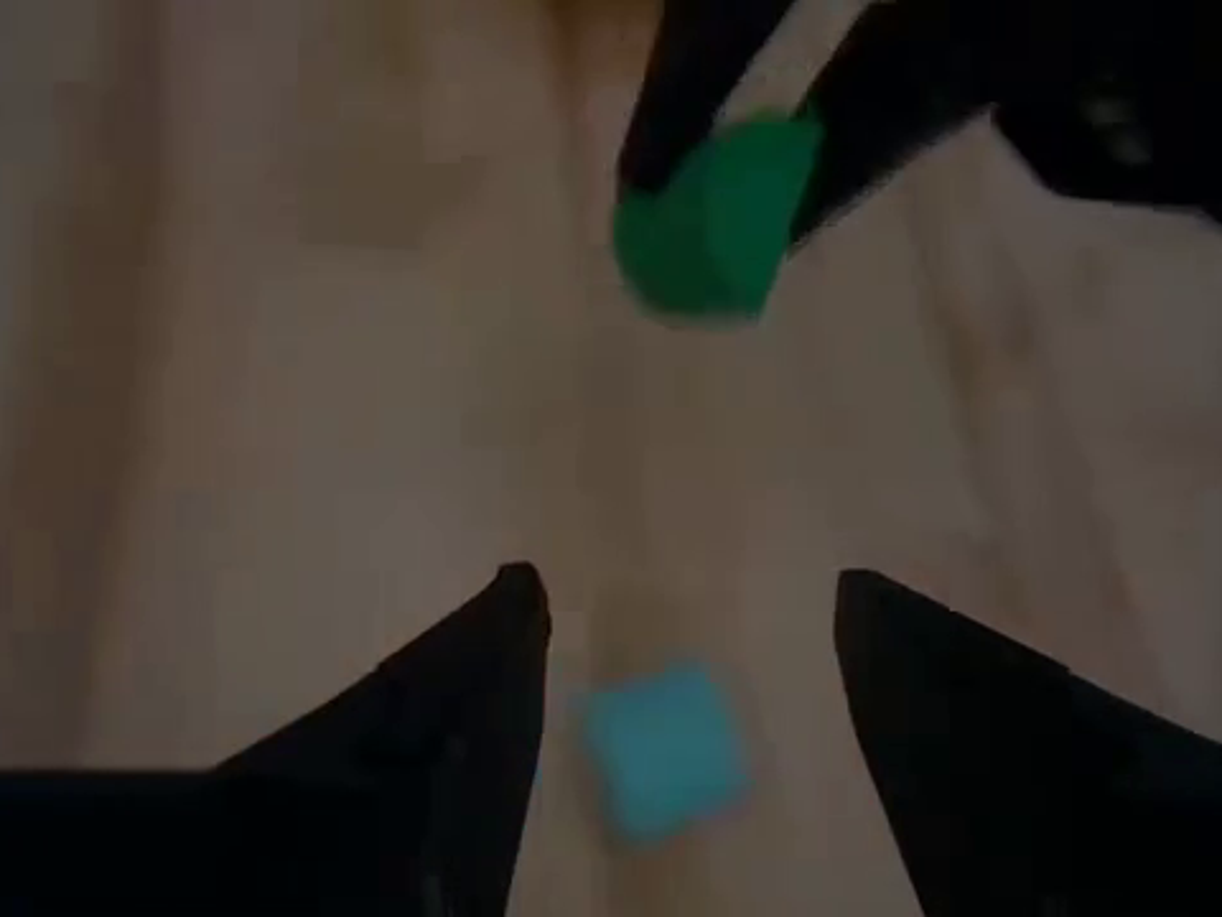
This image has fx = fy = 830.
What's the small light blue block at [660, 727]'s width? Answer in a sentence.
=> To grasp the small light blue block at [660, 727], the gripper must open about 3 cm.
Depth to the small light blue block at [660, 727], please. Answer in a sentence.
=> From the viewpoint of this photo, the small light blue block at [660, 727] is 18 cm away.
